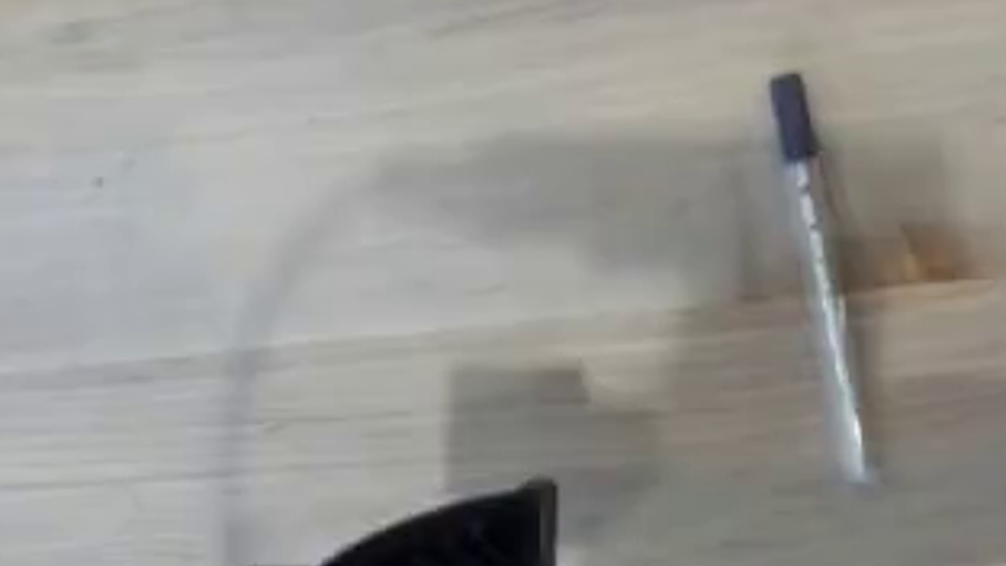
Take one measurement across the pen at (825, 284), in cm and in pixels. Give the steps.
Physical span ~ 12.6 cm
Edges: (787, 74), (861, 482)
Apparent span = sqrt((861 - 787)**2 + (482 - 74)**2) = 415 px
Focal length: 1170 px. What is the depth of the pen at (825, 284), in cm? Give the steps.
Depth = focal length * physical span / apparent span = 1170 * 12.6 / 415 = 35.5 cm
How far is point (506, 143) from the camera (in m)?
0.361
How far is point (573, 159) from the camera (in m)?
0.360
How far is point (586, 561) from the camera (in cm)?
37.7
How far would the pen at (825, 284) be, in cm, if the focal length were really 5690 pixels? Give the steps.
Depth = focal length * physical span / apparent span = 5690 * 12.6 / 415 = 172.8 cm
